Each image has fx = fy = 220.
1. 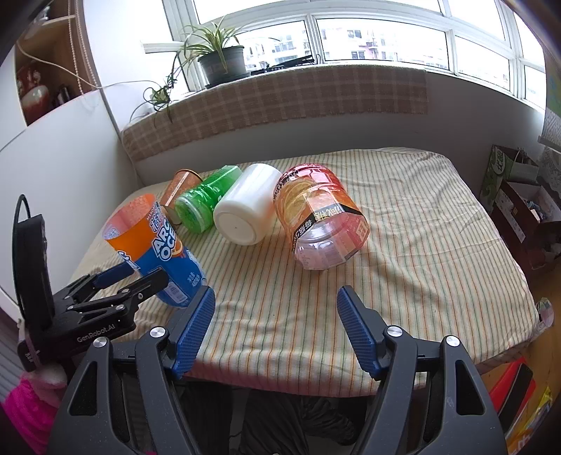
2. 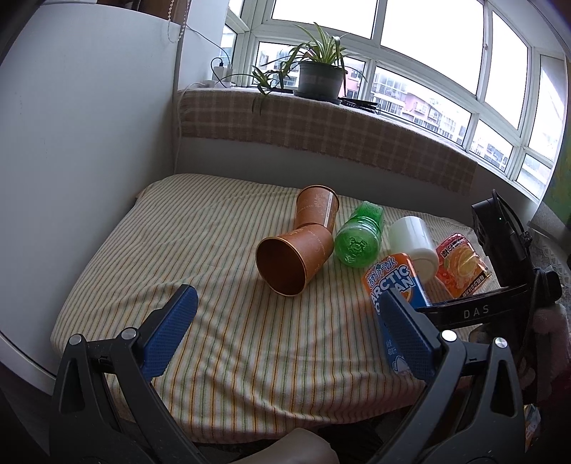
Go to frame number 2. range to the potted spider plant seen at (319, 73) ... 51 centimetres
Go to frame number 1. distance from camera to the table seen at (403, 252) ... 22 centimetres
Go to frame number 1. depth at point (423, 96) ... 36 centimetres
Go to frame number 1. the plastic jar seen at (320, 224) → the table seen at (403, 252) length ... 12 centimetres
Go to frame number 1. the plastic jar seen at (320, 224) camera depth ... 18 centimetres
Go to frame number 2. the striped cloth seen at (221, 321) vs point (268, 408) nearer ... point (268, 408)
